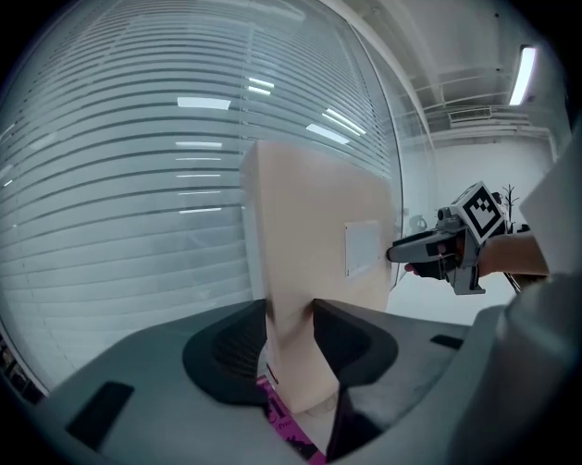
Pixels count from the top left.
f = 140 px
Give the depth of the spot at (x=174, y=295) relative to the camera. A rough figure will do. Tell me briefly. It's roughly 120 millimetres from the lens.
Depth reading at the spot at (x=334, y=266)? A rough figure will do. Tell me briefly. About 114 millimetres from the camera.
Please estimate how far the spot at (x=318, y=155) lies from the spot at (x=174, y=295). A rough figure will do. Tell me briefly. About 202 millimetres, straight-line.
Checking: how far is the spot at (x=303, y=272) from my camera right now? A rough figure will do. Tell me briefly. The spot at (x=303, y=272) sits about 101 millimetres away.
